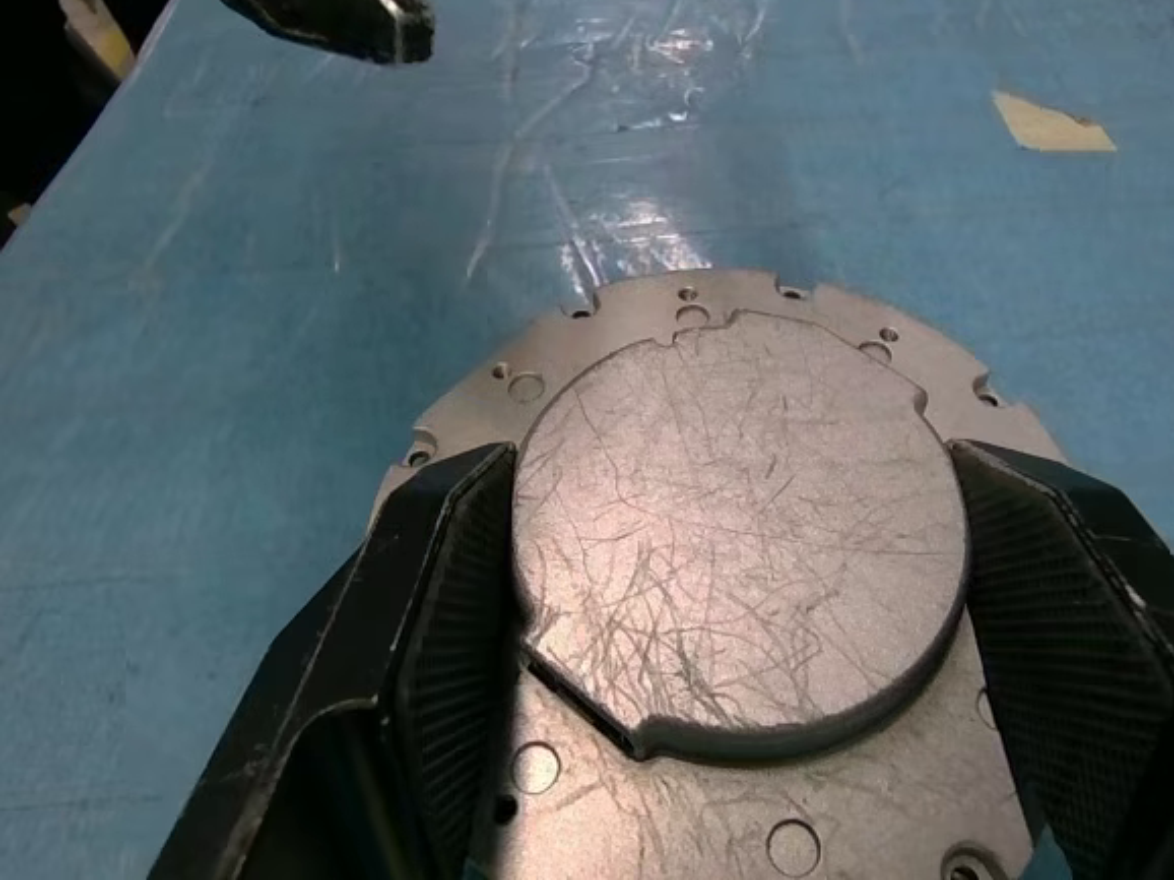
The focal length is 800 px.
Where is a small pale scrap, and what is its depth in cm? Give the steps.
Pixel: (1045, 129)
Opposite edges: (1001, 115), (1113, 152)
Span in pixels = √((1113 - 1001)² + (152 - 115)²) = 118 px
Physical span ≈ 2.8 cm
Distance = focal length × physical span / span in pixels = 800 × 2.8 / 118 = 19.0 cm
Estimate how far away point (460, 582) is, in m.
0.076
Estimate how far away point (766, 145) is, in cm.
20.2
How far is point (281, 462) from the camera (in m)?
0.149
